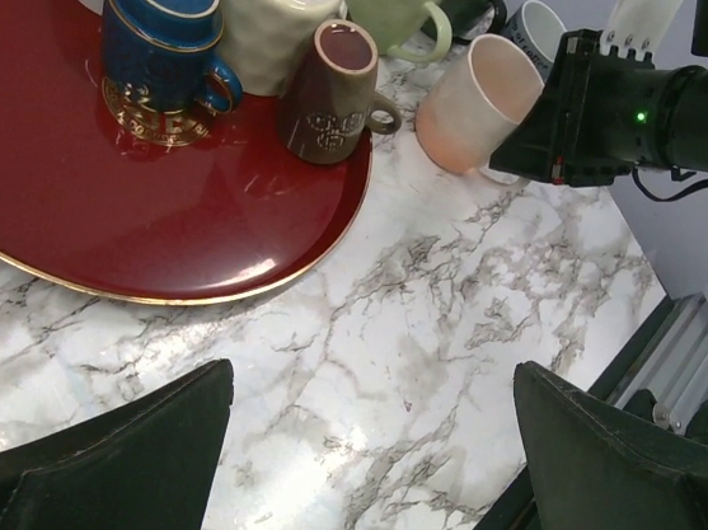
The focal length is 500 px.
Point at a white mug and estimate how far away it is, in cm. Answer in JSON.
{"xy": [456, 123], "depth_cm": 41.8}
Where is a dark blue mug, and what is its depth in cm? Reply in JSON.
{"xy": [159, 57], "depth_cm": 28.4}
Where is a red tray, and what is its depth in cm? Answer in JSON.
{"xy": [106, 212], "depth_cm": 29.7}
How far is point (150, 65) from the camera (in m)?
0.290
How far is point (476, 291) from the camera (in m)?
0.450
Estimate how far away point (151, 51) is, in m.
0.279
